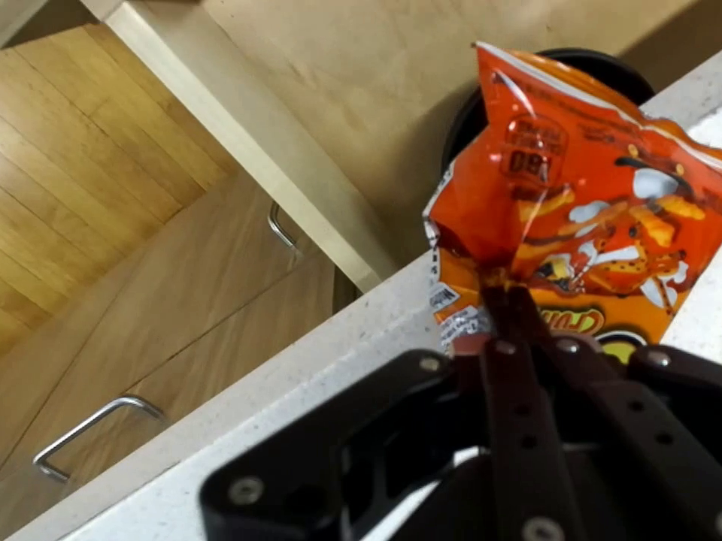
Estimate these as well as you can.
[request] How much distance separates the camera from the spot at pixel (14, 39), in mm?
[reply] 217 mm
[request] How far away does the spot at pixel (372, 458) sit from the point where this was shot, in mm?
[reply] 104 mm
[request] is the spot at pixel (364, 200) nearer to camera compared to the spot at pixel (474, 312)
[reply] no
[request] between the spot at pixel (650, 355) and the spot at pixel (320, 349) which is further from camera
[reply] the spot at pixel (320, 349)
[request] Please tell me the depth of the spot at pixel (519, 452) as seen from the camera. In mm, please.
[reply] 85 mm
